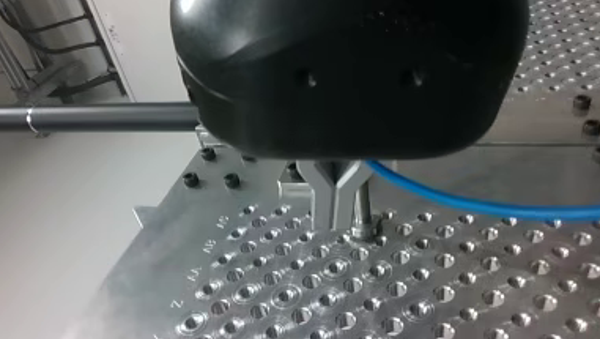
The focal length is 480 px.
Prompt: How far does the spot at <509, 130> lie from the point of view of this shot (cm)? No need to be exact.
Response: 30 cm.

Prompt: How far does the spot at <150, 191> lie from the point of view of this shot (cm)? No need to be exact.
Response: 159 cm.

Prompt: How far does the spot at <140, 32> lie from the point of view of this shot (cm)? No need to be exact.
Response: 169 cm.

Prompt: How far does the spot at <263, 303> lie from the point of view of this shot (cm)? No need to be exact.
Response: 22 cm.

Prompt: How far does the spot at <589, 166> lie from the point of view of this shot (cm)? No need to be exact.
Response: 26 cm.

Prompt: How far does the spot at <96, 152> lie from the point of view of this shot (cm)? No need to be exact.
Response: 184 cm.

